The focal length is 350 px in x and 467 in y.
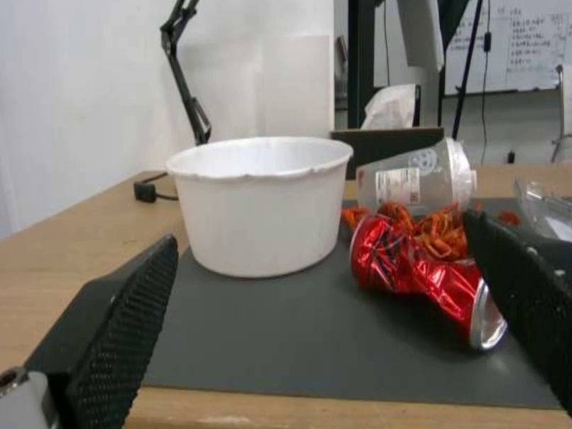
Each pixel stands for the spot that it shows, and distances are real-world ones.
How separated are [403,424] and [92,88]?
92.4 centimetres

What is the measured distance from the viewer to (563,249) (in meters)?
0.085

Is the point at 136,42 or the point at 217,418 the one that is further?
the point at 136,42

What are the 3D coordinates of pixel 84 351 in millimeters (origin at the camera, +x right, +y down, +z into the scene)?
(-42, 21, 72)

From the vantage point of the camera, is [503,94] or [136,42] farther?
[503,94]

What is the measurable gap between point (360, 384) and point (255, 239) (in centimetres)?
15.7

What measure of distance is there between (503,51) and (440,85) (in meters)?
0.438

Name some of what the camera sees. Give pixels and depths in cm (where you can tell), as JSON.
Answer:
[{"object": "crushed red can", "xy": [423, 278], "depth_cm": 25.6}, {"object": "clear white-lidded cup", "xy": [416, 180]}, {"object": "white bowl", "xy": [261, 203], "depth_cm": 33.5}]

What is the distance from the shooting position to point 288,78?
0.763 meters

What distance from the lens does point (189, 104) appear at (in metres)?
0.708

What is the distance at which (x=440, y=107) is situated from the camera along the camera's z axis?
96.45 inches

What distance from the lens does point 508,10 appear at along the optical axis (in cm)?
225.1

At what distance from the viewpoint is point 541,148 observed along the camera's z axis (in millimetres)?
2585

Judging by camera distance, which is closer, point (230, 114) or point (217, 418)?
point (217, 418)

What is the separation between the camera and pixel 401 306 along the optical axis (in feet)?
1.010

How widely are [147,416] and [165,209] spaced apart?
0.411 meters

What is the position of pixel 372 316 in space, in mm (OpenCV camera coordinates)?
(75, 66, 298)

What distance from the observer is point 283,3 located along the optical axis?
75.9 centimetres
